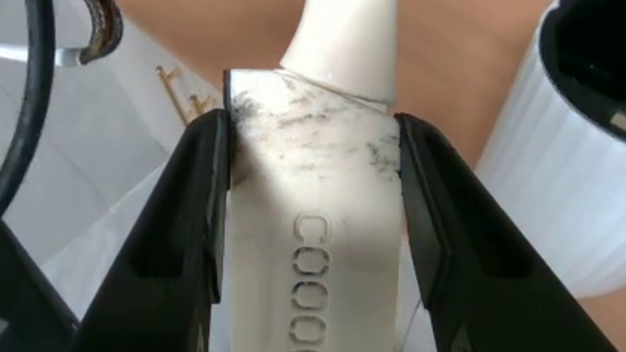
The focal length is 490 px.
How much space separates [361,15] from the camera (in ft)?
0.506

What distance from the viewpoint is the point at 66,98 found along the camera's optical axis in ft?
3.438

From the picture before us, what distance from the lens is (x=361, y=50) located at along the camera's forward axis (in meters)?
0.155

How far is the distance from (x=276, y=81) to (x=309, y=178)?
33 mm

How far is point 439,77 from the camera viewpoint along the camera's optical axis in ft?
1.870

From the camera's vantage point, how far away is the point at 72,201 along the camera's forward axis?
123.9 cm

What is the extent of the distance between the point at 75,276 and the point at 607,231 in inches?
51.86

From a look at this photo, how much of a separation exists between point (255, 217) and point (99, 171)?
1.221 m

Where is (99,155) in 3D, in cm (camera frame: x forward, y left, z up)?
(121.3, 54.8, 5.3)

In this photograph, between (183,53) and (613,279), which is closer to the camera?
(613,279)

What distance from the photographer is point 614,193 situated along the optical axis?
0.289m

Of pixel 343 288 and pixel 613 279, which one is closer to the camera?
pixel 343 288

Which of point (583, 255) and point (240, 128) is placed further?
point (583, 255)

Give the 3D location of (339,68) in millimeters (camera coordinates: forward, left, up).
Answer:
(154, -8, 34)

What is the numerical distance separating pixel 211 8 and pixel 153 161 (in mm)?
784

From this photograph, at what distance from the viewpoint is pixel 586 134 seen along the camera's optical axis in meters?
0.277

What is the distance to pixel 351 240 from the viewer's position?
0.156 meters
